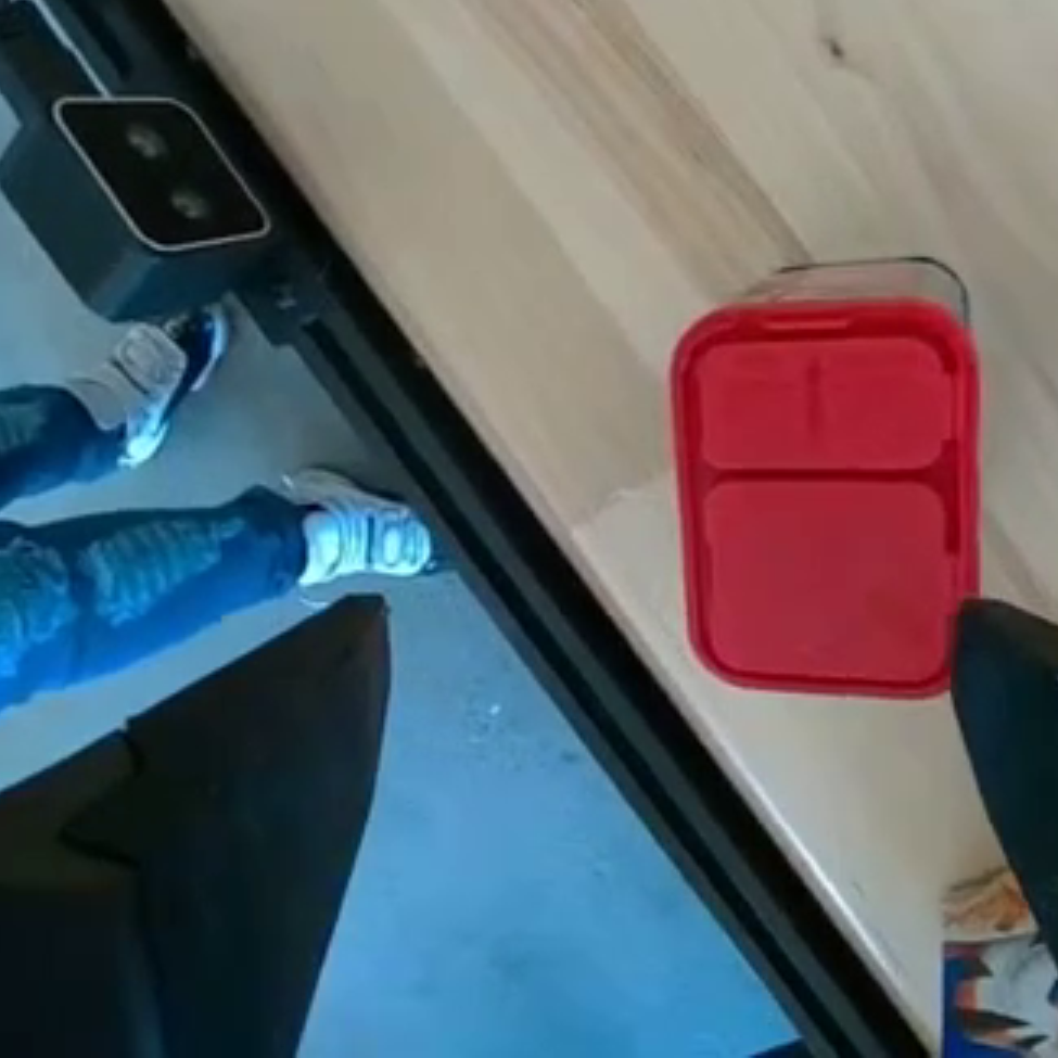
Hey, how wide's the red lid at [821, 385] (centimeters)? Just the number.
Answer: 4.6
